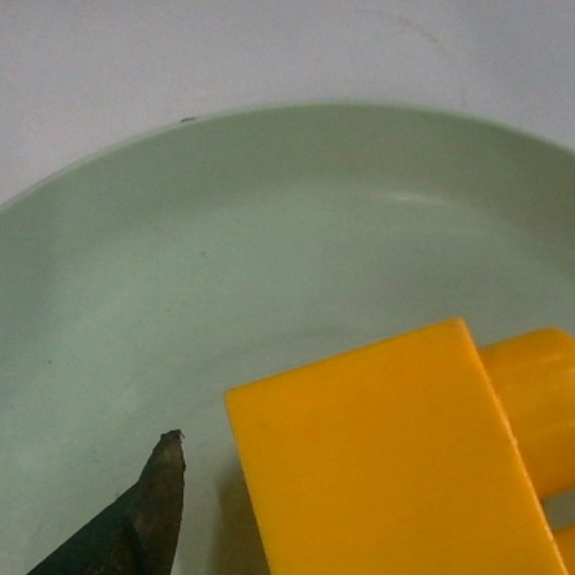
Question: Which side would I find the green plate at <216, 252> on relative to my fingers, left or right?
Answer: I'm going with left.

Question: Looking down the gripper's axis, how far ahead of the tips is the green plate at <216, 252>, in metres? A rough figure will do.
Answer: Approximately 0.05 m.

